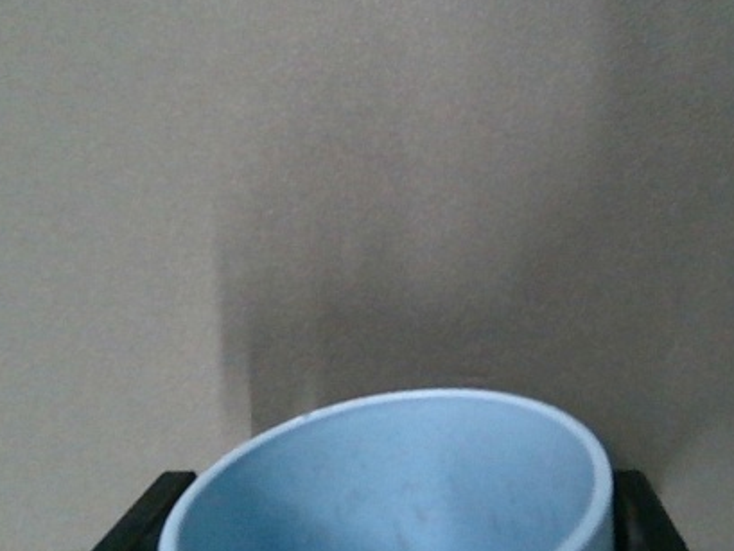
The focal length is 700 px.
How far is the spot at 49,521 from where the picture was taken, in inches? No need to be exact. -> About 7 inches
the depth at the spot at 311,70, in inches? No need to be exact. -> About 6 inches
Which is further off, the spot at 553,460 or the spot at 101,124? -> The spot at 101,124
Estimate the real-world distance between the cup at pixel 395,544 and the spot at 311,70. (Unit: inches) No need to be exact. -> About 4 inches
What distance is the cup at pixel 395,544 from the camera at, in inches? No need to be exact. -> About 6 inches
